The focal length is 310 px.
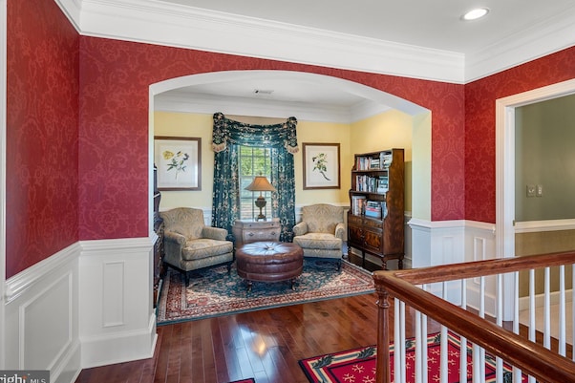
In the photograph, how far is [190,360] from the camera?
7.70 ft

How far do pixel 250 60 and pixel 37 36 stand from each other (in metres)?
1.46

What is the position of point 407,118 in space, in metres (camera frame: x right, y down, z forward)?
(1.73, -1.05, 4.51)

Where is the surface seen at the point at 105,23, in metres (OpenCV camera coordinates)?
(-1.35, -1.25, 2.32)

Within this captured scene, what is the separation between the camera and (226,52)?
103 inches

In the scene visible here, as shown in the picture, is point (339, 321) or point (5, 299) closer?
point (5, 299)

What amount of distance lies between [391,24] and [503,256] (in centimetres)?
236

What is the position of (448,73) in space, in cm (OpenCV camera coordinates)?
(172, -127, 333)

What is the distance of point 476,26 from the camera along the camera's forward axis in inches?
106

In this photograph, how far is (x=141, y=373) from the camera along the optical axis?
2204mm

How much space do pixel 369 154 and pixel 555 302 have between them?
2.84m

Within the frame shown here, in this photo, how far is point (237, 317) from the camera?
306 cm

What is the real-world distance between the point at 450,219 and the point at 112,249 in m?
3.24

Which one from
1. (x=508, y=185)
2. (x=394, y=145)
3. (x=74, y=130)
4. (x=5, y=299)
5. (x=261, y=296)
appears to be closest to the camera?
(x=5, y=299)

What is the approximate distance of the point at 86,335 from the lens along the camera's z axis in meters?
2.30

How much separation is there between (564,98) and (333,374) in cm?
355

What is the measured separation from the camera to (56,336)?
1.94 meters

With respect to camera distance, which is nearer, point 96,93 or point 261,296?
point 96,93

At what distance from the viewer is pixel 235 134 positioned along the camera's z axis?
206 inches

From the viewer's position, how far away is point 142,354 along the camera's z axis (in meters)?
2.40

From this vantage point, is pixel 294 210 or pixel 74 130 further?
pixel 294 210

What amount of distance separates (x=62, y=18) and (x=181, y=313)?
2.62 metres

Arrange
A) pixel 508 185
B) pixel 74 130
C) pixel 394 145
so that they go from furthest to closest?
1. pixel 394 145
2. pixel 508 185
3. pixel 74 130
